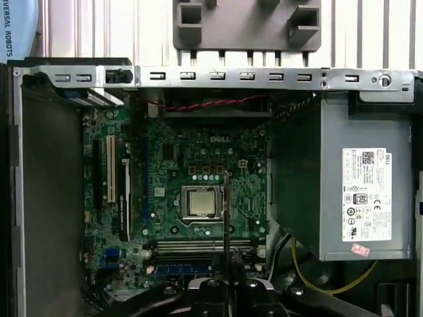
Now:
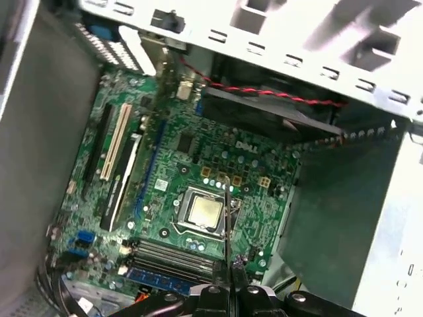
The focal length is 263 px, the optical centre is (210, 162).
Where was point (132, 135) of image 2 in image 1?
[122, 160]
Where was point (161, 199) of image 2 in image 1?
[163, 203]
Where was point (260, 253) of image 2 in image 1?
[257, 222]
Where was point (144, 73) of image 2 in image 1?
[116, 105]
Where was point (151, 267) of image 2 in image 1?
[172, 261]
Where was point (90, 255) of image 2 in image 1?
[120, 265]
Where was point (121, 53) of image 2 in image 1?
[92, 98]
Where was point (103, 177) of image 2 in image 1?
[110, 200]
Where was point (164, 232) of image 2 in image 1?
[174, 229]
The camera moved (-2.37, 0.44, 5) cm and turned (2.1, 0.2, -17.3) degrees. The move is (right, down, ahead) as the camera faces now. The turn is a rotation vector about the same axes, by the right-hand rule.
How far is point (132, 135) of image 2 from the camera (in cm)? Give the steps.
In image 1: (122, 160)
Lens distortion: small
Without the rotation = (122, 160) rotated by (-2.1, -0.2, 17.3) degrees = (124, 143)
Shift in x = 124 − 132 = -8 px, too small to triangulate
Depth ≈ 23.0 cm
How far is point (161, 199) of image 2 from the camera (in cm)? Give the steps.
In image 1: (163, 203)
Lens distortion: small
Without the rotation = (163, 203) rotated by (-2.1, -0.2, 17.3) degrees = (150, 197)
Shift in x = 150 − 161 = -11 px
Pixels from centre = 150 − 210 = -60 px
Depth = (focal length × move right − pixels from centre × move ahead) / shift = (263 × (-2.37) − (-60) × 5) / (-11) = (-623.31 − (-300)) / (-11) = -323.31 / (-11) = 29.4 cm
